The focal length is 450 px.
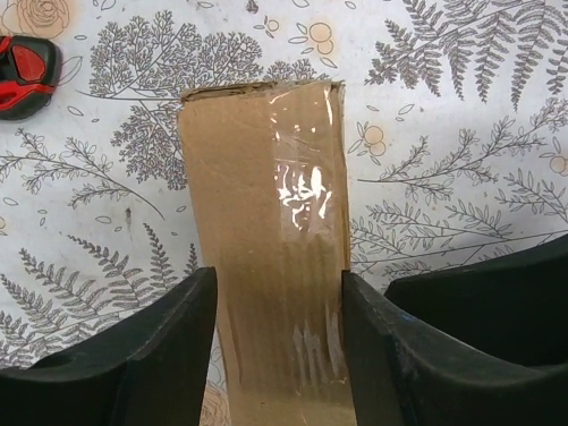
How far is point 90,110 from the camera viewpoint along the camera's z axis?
0.23 m

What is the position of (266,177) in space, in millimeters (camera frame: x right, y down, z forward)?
(-5, -11, 141)

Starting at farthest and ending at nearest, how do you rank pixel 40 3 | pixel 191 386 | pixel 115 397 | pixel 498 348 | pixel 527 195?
pixel 527 195, pixel 40 3, pixel 498 348, pixel 191 386, pixel 115 397

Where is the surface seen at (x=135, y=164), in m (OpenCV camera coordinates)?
(-0.080, -0.026, 0.240)

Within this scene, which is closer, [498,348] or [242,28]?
[498,348]

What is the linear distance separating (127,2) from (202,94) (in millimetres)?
122

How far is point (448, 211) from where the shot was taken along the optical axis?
0.817 ft

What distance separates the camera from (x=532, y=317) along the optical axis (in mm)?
192

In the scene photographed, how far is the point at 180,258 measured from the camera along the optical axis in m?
0.25

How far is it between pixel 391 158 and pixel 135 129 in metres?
0.14

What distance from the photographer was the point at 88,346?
8.2 centimetres

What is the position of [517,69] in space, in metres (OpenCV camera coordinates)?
(0.124, -0.076, 0.237)

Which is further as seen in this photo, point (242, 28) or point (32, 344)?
point (32, 344)

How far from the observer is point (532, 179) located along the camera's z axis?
0.811 ft

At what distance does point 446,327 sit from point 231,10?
19.0cm

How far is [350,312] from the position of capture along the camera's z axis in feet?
0.41

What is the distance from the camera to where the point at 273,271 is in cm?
14.7

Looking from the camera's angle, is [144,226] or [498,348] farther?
[144,226]

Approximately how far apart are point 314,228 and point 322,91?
43 mm

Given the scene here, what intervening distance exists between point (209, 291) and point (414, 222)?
5.94 inches

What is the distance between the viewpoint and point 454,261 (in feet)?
0.83

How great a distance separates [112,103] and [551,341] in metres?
0.24

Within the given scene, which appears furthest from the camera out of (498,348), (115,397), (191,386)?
(498,348)
